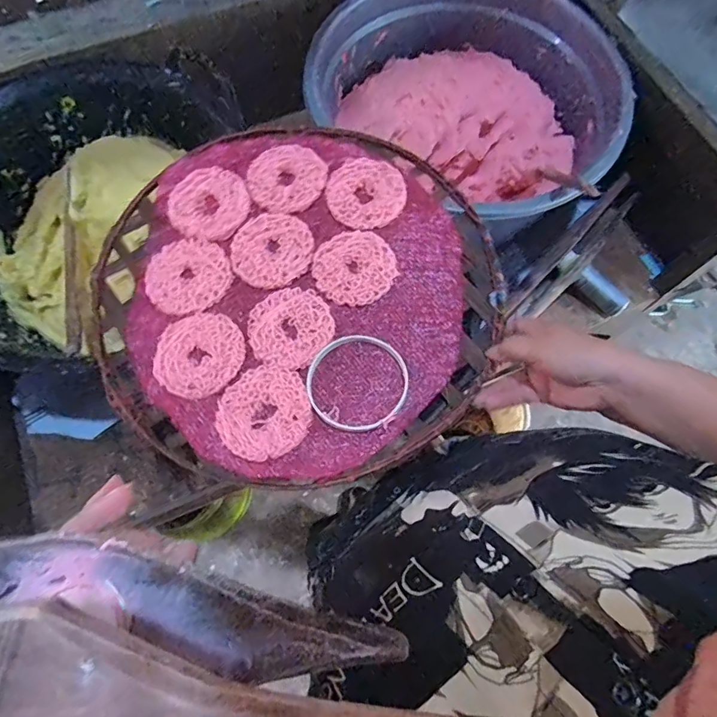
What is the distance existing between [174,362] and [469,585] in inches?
12.04

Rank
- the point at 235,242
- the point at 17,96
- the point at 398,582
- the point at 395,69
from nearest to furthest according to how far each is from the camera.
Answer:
the point at 398,582 → the point at 235,242 → the point at 17,96 → the point at 395,69

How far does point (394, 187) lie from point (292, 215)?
4.31 inches

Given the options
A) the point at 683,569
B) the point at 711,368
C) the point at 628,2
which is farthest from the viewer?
the point at 711,368

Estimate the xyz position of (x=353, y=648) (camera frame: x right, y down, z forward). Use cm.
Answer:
(-0.2, 12.5, 20.1)

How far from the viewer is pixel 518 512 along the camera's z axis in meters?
0.28

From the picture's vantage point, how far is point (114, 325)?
17.27 inches

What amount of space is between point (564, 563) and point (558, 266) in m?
0.50

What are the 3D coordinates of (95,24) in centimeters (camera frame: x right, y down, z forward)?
(-40.2, -51.0, 71.3)

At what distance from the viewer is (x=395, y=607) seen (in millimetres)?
266

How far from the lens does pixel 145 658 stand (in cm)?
13.0

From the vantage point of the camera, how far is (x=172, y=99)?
0.63m

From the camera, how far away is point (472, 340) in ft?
1.43

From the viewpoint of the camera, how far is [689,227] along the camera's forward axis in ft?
2.05

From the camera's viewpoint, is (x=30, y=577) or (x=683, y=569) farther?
(x=683, y=569)

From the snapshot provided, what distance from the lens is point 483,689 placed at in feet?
0.68

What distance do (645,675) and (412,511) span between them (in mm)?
167

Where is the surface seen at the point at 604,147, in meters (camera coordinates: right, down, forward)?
(0.311, -0.267, 0.590)

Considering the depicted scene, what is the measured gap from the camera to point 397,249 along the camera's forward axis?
46.5 centimetres

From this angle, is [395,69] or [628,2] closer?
[395,69]

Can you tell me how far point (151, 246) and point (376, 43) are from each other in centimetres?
49.1

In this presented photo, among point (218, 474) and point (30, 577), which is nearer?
point (30, 577)

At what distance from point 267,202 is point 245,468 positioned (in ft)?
0.88
